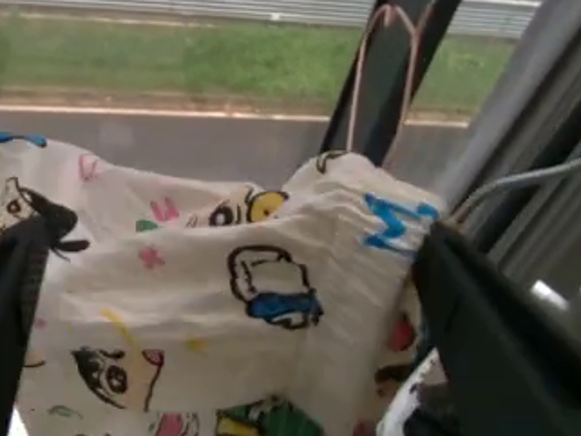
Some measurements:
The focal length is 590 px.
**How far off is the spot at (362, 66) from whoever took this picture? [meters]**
1.468

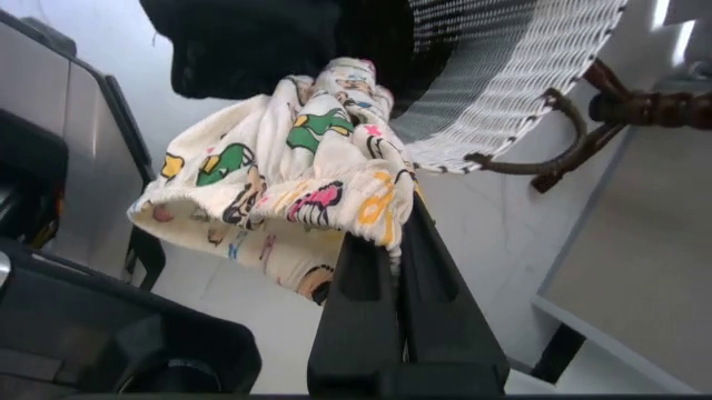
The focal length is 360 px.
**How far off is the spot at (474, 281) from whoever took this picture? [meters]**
1.101

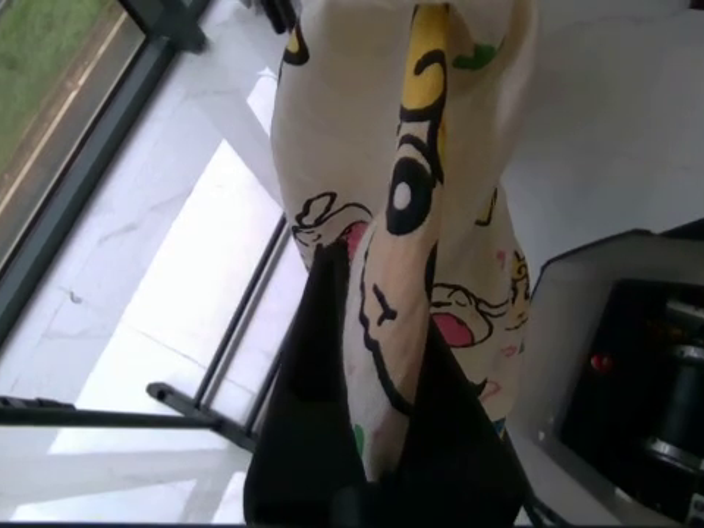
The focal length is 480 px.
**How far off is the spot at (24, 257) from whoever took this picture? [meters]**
1.275

